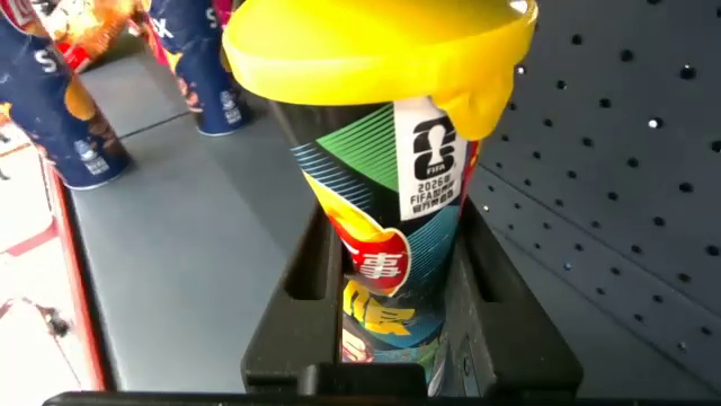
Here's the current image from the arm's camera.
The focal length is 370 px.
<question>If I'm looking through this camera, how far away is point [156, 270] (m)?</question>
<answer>0.292</answer>
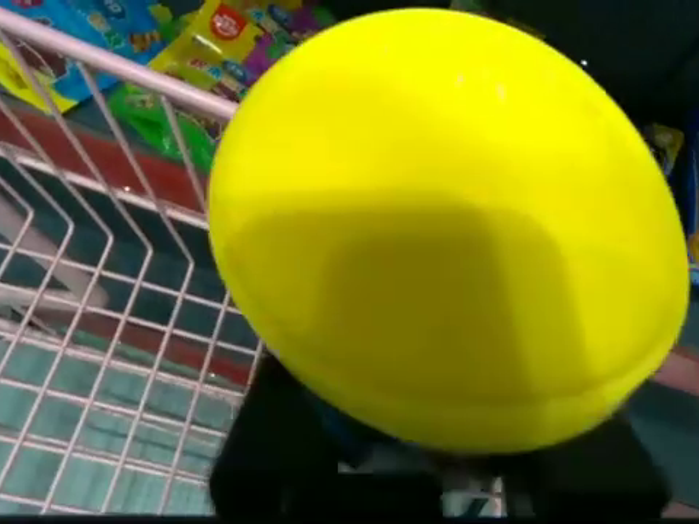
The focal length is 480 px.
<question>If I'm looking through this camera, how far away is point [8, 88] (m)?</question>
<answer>0.400</answer>
